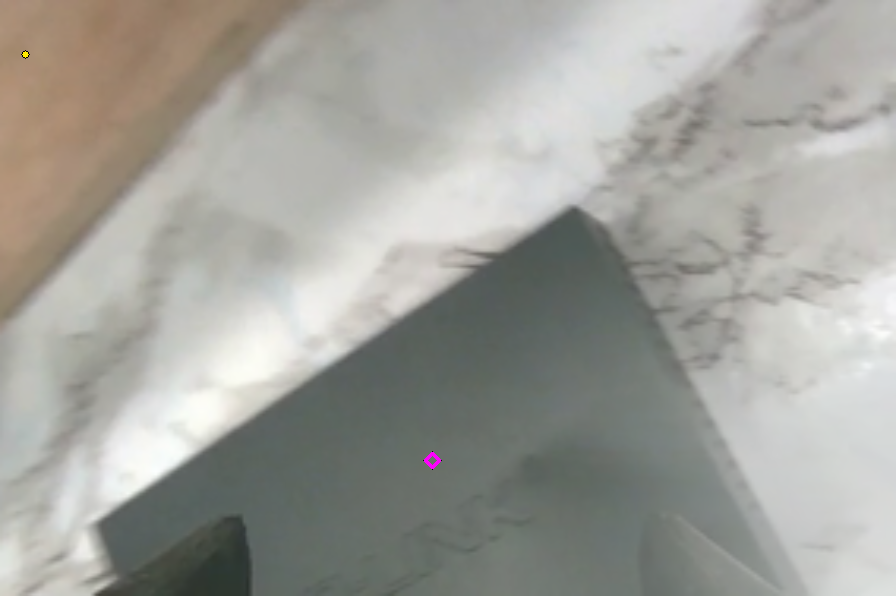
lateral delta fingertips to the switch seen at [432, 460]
0.5 centimeters left
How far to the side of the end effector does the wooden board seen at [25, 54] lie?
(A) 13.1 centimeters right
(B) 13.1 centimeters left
B
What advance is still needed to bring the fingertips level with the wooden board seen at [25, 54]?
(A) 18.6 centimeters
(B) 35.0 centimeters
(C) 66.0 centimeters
A
